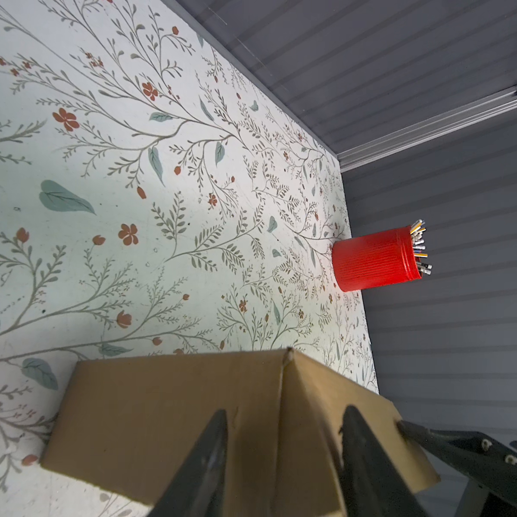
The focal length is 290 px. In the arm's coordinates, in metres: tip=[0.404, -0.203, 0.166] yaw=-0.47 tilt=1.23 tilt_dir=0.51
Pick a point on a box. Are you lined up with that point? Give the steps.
Box: pixel (146, 412)
Where the gripper would land if lowered straight down: (281, 427)
Gap right in the picture ≈ 0.000 m
Gap up in the picture ≈ 0.003 m
Picture right, in the arm's axes = (cos(yaw), sin(yaw)) = (cos(-0.47), sin(-0.47)) = (0.892, -0.453)
Picture up, in the arm's axes = (-sin(yaw), cos(yaw)) = (0.453, 0.892)
Move = gap right × picture right + gap up × picture up = 0.000 × (0.892, -0.453) + 0.003 × (0.453, 0.892) = (0.001, 0.003) m
Goal = tip + move = (0.404, -0.203) + (0.001, 0.003) = (0.405, -0.200) m
Length of the move = √(0.001² + 0.003²) = 0.003 m
Lined up (within 0.02 m)? 0.003 < 0.02, so yes
